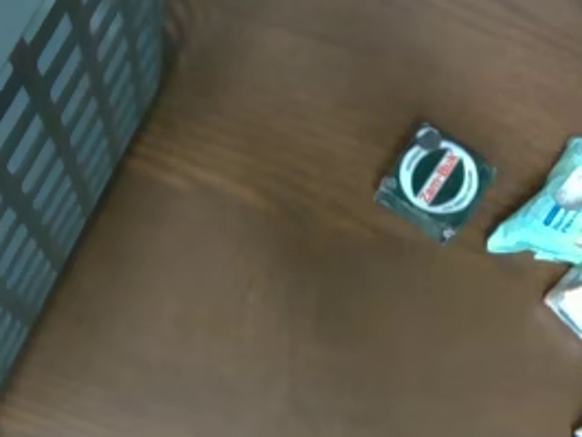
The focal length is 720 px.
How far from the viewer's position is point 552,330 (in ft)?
1.586

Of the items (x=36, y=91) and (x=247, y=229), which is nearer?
(x=36, y=91)

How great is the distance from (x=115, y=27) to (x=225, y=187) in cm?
17.3

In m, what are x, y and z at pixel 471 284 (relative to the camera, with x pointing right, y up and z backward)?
(0.128, -0.046, -0.493)

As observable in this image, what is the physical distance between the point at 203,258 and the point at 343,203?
10.5 cm

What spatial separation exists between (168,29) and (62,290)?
0.208 m

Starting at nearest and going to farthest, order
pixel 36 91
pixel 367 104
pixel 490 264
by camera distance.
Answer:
pixel 36 91 < pixel 490 264 < pixel 367 104

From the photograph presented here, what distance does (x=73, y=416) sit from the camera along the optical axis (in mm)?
452

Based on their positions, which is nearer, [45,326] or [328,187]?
[45,326]

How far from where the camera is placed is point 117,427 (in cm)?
45.1

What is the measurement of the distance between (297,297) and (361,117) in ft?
0.476

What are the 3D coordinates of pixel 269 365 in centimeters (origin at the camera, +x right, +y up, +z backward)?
(-1.4, -9.7, -46.9)

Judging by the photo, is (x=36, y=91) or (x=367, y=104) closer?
(x=36, y=91)

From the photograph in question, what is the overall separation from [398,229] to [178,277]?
0.155m

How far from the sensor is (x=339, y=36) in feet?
1.826

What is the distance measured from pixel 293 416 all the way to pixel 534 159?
262mm

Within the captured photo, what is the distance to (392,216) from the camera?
1.666 feet

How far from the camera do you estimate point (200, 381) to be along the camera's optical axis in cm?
46.3

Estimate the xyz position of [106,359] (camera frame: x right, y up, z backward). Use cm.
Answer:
(-11.7, -9.1, -46.6)

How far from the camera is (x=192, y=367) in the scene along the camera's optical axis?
1.529 ft

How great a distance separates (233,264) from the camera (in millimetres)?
491

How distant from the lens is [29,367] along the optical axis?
462mm

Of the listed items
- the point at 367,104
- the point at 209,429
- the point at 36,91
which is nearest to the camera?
the point at 36,91
